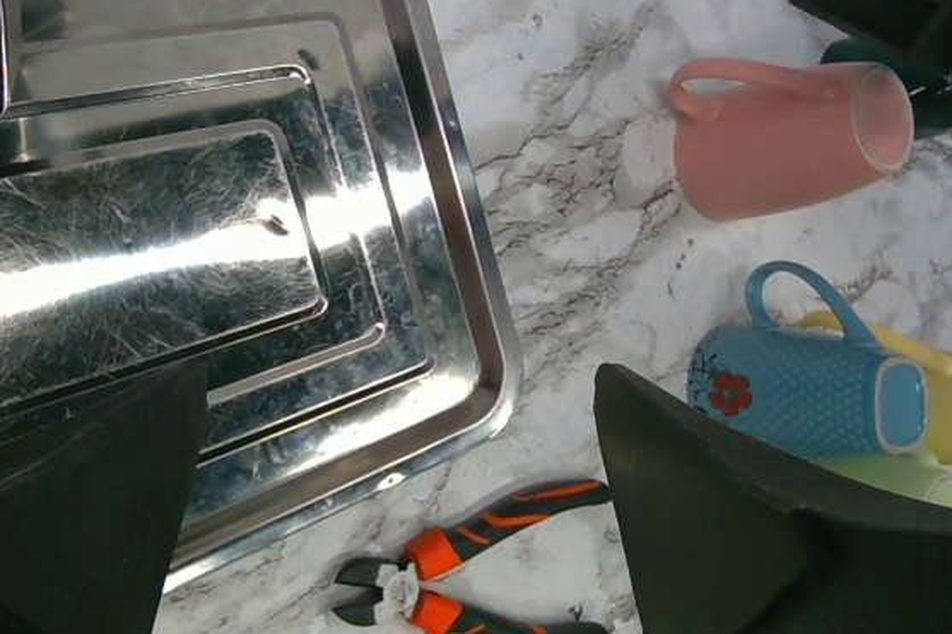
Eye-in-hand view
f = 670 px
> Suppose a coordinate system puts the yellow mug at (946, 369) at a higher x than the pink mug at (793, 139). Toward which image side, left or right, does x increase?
right
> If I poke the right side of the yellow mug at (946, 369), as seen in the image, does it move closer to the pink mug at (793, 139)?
yes
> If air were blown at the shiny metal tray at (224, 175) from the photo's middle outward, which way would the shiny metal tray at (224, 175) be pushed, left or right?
left
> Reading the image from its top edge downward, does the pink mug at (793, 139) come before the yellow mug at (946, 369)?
yes
